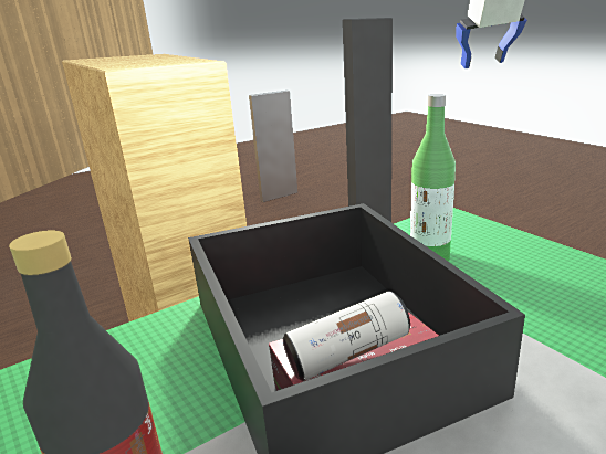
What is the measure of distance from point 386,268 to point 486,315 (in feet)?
0.825

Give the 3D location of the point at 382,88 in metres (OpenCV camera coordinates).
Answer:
(0.416, -0.720, 2.560)

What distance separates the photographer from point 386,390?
481mm

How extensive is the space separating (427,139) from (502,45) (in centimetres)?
22.0

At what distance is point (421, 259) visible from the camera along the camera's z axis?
2.259ft

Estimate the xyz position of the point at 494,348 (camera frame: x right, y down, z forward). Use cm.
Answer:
(21.2, 13.5, 52.1)

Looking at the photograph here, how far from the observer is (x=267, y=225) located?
80.6cm

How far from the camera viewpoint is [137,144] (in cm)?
141.7

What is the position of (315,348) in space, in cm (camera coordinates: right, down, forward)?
(1.4, 12.4, 50.0)

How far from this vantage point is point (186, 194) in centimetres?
153.7

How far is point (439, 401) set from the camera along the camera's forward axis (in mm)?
518

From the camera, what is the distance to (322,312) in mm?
771

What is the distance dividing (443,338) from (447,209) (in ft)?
1.310

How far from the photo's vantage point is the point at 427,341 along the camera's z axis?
1.613ft

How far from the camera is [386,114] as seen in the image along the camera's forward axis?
8.624ft
